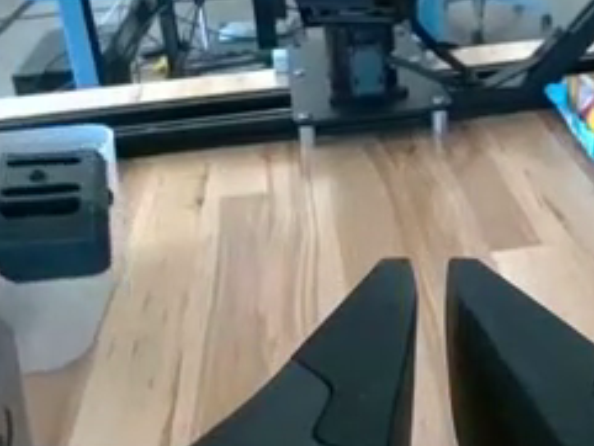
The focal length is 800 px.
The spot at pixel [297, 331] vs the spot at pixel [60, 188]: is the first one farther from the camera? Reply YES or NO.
YES
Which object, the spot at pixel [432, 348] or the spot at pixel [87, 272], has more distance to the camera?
the spot at pixel [432, 348]
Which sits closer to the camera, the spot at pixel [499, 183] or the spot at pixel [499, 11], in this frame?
the spot at pixel [499, 183]
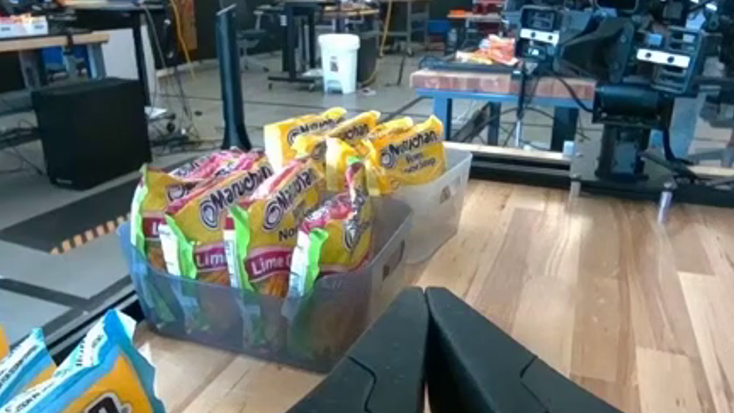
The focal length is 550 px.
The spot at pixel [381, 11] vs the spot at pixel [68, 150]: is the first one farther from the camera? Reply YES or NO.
YES
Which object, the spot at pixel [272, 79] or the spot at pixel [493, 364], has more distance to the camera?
the spot at pixel [272, 79]
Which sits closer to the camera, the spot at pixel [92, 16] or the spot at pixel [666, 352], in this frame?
the spot at pixel [666, 352]
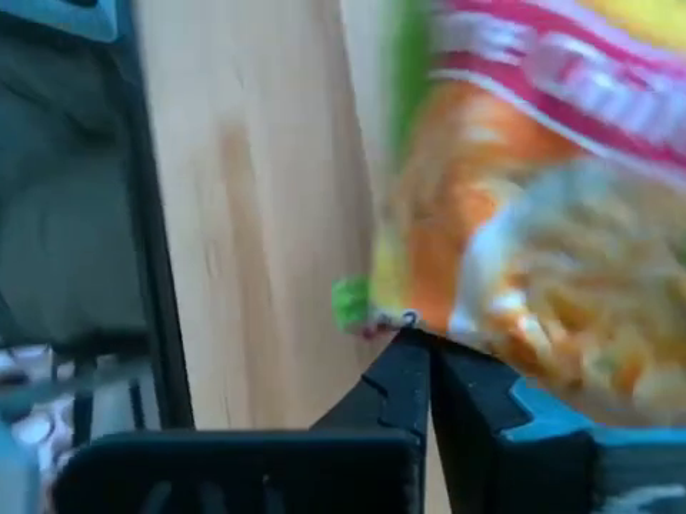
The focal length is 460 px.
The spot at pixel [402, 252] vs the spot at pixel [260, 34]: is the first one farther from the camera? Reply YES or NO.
NO
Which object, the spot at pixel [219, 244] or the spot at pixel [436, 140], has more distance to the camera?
the spot at pixel [219, 244]
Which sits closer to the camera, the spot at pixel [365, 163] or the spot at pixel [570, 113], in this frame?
the spot at pixel [570, 113]
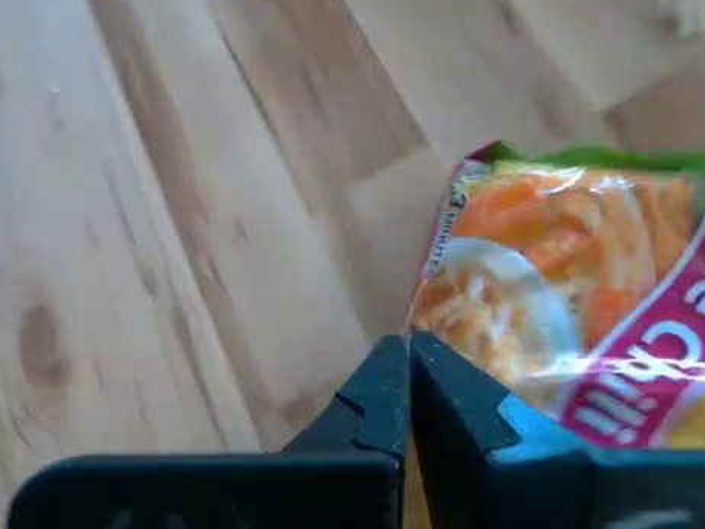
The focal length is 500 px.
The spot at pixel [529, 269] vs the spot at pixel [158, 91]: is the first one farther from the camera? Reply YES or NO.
NO
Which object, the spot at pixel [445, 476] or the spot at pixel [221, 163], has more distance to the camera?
the spot at pixel [221, 163]
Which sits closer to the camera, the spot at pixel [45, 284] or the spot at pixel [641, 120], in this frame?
the spot at pixel [641, 120]
